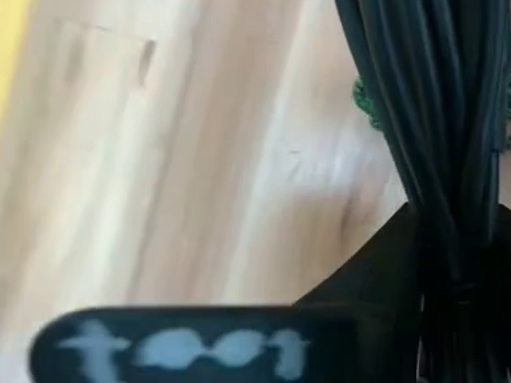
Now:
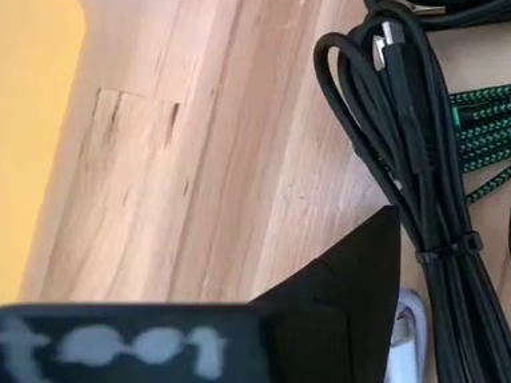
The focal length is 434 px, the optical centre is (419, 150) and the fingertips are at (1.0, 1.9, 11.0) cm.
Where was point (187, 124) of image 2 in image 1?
[163, 65]
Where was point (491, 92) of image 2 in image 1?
out of view
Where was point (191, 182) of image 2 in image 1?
[167, 129]
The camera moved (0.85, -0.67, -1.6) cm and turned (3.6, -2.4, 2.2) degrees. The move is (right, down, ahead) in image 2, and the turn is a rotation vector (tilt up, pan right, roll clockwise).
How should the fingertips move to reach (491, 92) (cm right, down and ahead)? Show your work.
Same point in image 1: out of view, so can't triangulate
Estimated depth: about 14.9 cm
Right of the camera = (x - centre x) * depth / focal length = (491 - 419) * 14.9 / 434 = 2.5 cm
Down from the camera = (y - centre y) * depth / focal length = (92 - 150) * 14.9 / 434 = -2.0 cm
From the fingertips = (right, down, depth) - fingertips = (2.5, -2.0, 14.9) - (1.0, 1.9, 11.0) = (1.5, -3.9, 3.9) cm
If I closed now, would that point be between the fingertips? no
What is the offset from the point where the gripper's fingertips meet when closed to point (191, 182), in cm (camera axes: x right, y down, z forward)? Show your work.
Same point in image 1: (167, 129)
Lens distortion: small
Corrected for the turn = (167, 129) rotated by (-3.6, 2.4, -2.2) degrees = (191, 166)
Shift in y = 166 - 182 = -16 px
Pixels from centre = 166 - 150 = 16 px
Depth = (focal length * move down - pixels from centre * move ahead) / shift = (434 * (-0.67) - 16 * (-1.6)) / (-16) = (-290.78 - (-25.6)) / (-16) = -265.18 / (-16) = 16.6 cm
Right of the camera = (x - centre x) * depth / focal length = (191 - 419) * 16.6 / 434 = -8.7 cm
Down from the camera = (y - centre y) * depth / focal length = (182 - 150) * 16.6 / 434 = 1.2 cm
From the fingertips = (right, down, depth) - fingertips = (-8.7, 1.2, 16.6) - (1.0, 1.9, 11.0) = (-9.7, -0.7, 5.6) cm
If I closed now, would that point be between the fingertips? no
